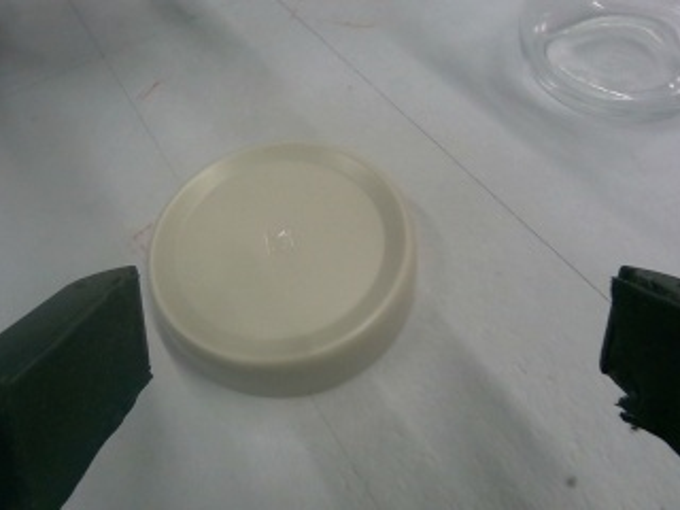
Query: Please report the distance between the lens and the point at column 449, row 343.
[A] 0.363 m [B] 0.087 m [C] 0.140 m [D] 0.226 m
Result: C
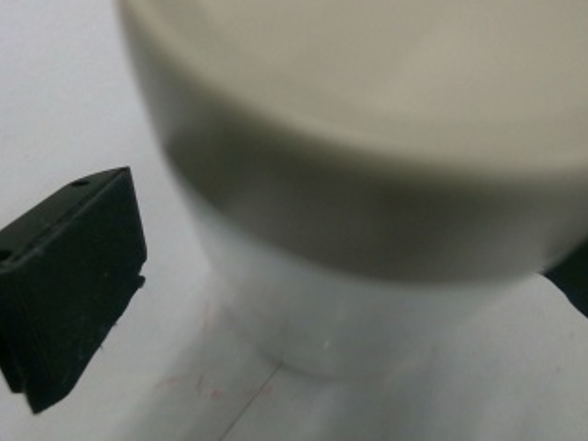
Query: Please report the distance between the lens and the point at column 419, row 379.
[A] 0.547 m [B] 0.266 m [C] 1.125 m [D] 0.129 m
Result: D
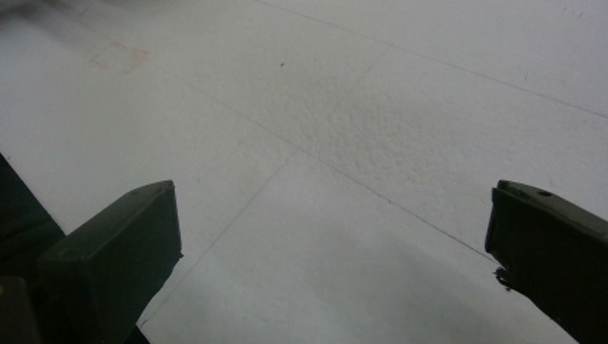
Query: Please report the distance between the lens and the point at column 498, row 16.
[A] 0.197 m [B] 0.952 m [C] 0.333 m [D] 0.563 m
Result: A
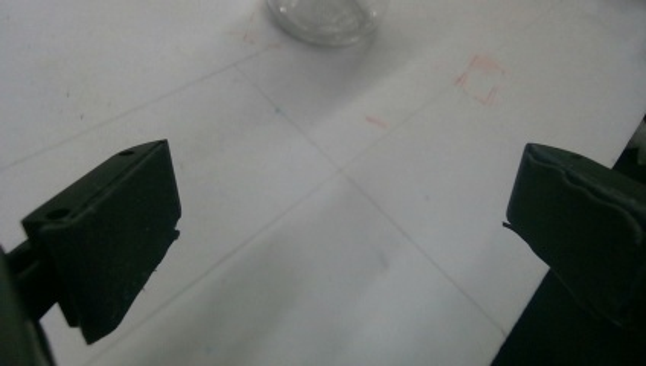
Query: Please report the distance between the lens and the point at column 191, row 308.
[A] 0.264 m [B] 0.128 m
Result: B
